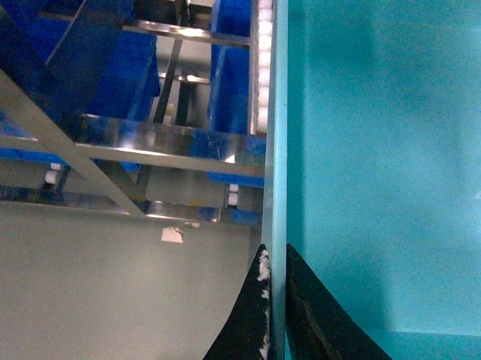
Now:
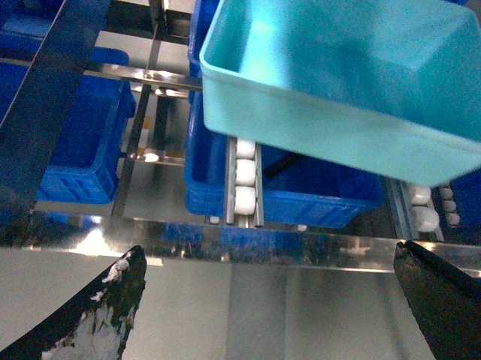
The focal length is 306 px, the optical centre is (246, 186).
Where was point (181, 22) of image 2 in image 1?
[202, 17]
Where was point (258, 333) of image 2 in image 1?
hidden
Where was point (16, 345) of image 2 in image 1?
on the gripper
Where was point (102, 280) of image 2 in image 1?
on the gripper
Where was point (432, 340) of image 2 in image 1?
on the gripper
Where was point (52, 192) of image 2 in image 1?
hidden
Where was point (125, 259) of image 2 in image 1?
on the gripper
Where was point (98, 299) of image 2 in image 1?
on the gripper
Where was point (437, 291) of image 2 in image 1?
on the gripper
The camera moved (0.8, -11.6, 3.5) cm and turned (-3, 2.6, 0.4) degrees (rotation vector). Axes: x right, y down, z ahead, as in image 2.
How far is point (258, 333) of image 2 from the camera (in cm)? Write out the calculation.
In image 1: hidden, so can't triangulate
Depth by eye ≈ 86.0 cm
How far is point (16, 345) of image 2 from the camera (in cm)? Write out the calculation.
In image 1: it moves with the camera, so can't triangulate
Depth by eye ≈ 6.1 cm
